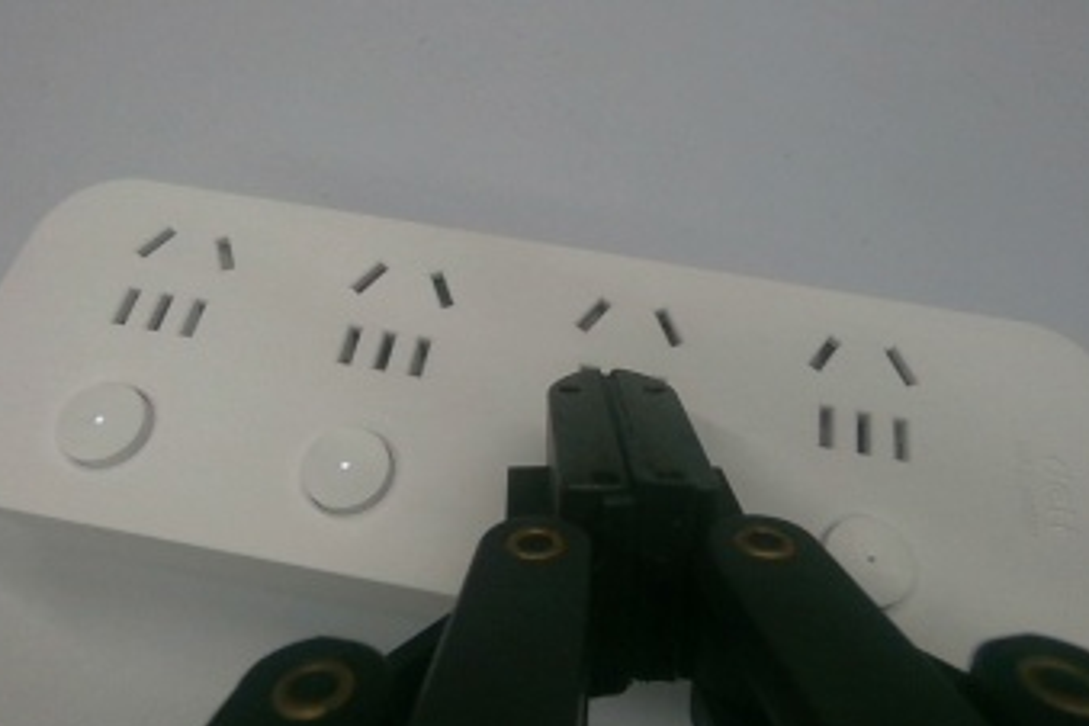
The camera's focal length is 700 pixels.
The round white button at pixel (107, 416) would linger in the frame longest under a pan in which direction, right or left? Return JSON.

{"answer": "left"}

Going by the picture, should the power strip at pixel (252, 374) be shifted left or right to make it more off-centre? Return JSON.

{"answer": "left"}

